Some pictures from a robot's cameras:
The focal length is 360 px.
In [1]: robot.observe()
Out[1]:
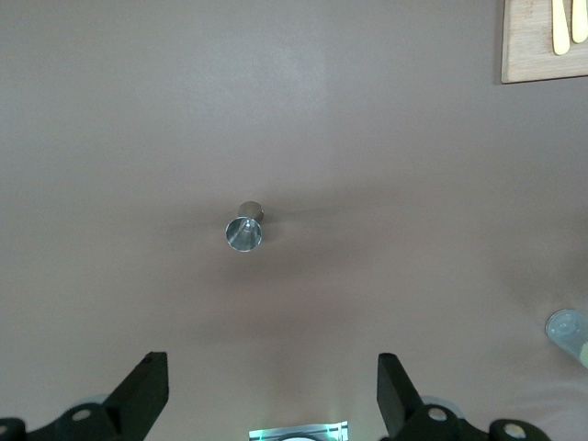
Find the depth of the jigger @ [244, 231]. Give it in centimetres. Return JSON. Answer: {"result_cm": 49.4}
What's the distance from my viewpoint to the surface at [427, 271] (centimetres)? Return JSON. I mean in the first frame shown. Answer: {"result_cm": 62.8}
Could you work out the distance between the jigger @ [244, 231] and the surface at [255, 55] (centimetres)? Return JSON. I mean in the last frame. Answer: {"result_cm": 25.7}
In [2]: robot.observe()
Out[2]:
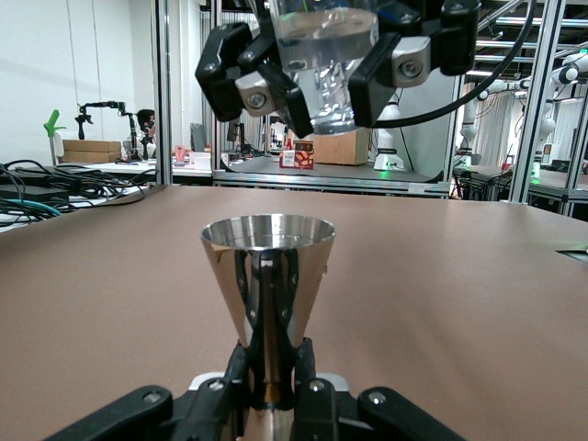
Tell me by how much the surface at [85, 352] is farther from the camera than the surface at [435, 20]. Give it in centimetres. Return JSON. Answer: {"result_cm": 6.6}
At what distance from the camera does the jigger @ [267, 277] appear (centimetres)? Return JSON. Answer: {"result_cm": 11.3}
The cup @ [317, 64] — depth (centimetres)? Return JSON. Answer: {"result_cm": 20.5}
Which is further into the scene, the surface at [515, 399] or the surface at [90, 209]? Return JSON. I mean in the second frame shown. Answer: {"result": "surface at [90, 209]"}
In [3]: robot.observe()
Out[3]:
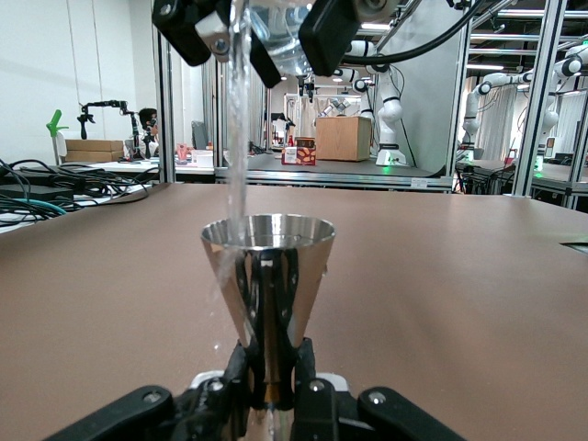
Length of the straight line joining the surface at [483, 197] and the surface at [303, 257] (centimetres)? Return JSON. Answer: {"result_cm": 119.0}
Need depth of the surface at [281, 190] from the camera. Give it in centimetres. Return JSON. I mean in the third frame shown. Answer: {"result_cm": 114.3}
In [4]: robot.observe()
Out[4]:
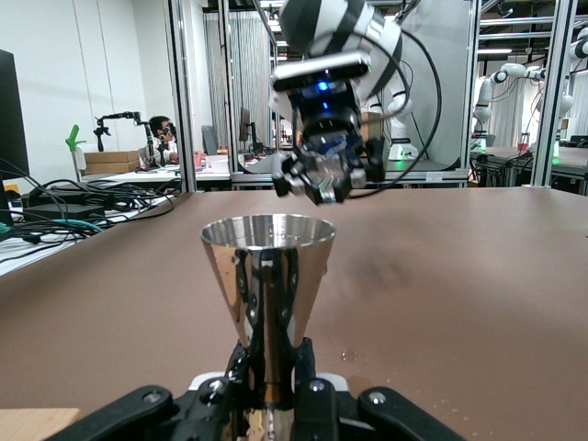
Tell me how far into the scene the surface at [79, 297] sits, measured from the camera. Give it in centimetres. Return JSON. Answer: {"result_cm": 43.5}
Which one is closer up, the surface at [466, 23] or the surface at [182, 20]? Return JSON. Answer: {"result": "surface at [182, 20]"}
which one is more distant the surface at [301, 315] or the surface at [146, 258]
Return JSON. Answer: {"result": "surface at [146, 258]"}
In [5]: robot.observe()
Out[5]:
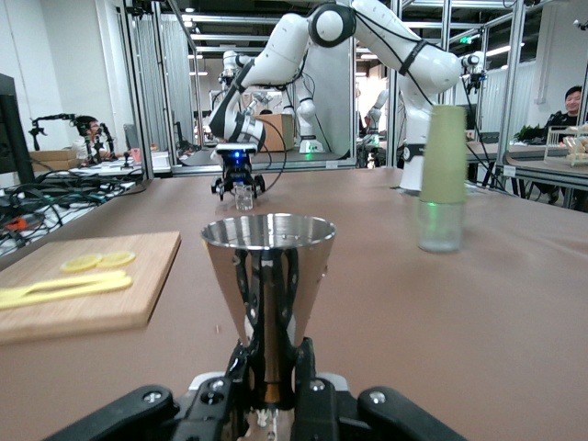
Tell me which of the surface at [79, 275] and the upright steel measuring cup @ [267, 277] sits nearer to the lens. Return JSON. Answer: {"result": "upright steel measuring cup @ [267, 277]"}
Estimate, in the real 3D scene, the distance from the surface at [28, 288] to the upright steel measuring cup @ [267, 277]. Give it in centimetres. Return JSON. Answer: {"result_cm": 46.4}
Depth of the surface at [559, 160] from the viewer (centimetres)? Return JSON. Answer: {"result_cm": 177.5}
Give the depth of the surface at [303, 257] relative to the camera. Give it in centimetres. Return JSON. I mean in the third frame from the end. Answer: {"result_cm": 11.5}
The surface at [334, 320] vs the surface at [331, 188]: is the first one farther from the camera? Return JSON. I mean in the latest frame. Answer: {"result": false}
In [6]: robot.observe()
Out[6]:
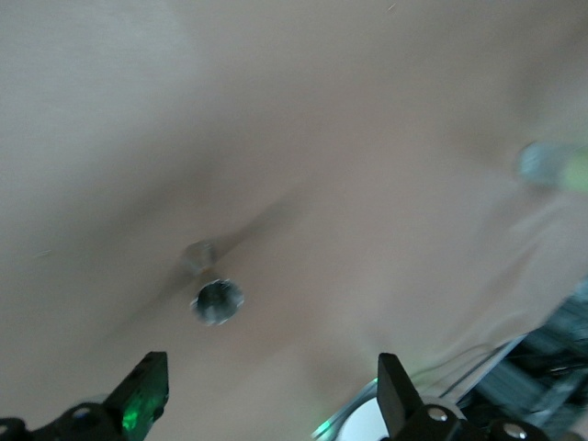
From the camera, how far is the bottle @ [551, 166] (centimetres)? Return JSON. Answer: {"result_cm": 60.7}
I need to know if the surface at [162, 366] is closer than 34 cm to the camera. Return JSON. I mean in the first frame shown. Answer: {"result": true}
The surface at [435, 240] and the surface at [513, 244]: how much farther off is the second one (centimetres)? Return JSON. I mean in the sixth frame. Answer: {"result_cm": 10.1}
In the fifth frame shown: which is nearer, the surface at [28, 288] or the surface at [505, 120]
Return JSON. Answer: {"result": "surface at [28, 288]"}
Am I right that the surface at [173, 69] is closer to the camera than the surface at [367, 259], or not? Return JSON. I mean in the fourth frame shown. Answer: {"result": false}
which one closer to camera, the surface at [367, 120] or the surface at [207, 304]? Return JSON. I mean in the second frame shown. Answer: {"result": "surface at [367, 120]"}
